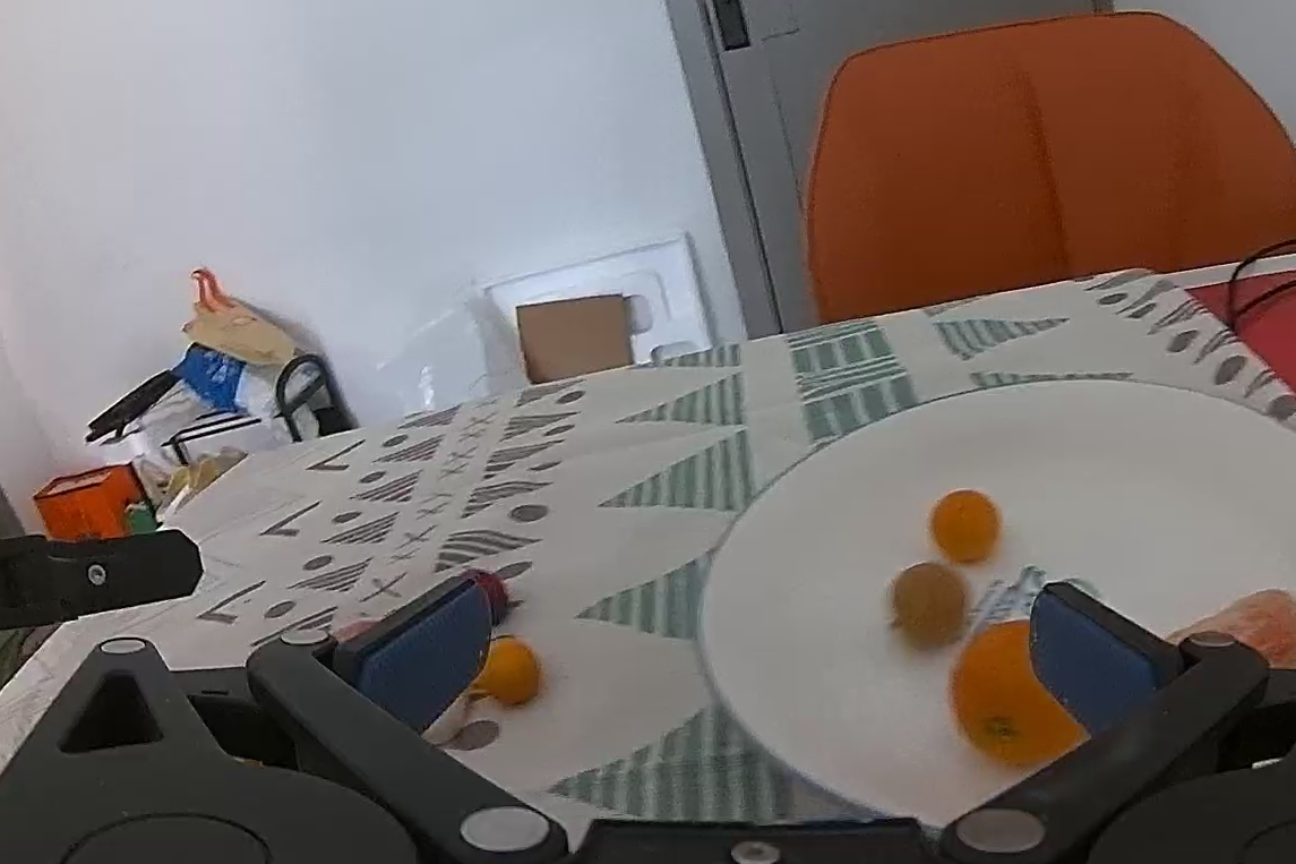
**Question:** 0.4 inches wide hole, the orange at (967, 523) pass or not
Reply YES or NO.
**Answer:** NO

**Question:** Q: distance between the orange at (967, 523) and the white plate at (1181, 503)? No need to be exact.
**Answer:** The distance is about 8 centimetres.

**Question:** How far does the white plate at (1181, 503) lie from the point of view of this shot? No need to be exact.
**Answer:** Its depth is about 26 centimetres.

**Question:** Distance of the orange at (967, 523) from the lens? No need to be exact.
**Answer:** Around 27 centimetres.

